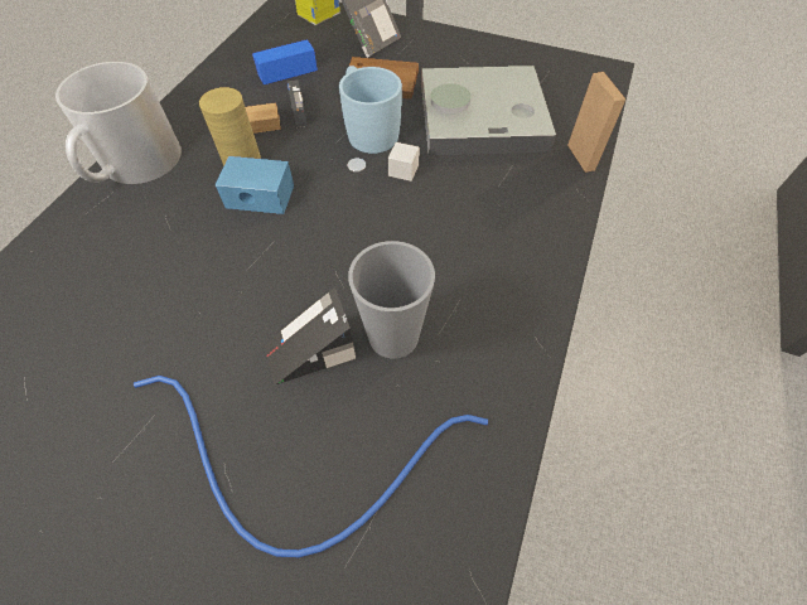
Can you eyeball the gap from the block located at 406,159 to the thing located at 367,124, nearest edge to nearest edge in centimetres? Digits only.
2
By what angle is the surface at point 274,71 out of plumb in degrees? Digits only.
0
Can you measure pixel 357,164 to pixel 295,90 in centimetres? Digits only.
14
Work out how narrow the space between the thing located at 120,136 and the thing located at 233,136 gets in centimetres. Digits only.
5
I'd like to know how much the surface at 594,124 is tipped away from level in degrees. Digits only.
90
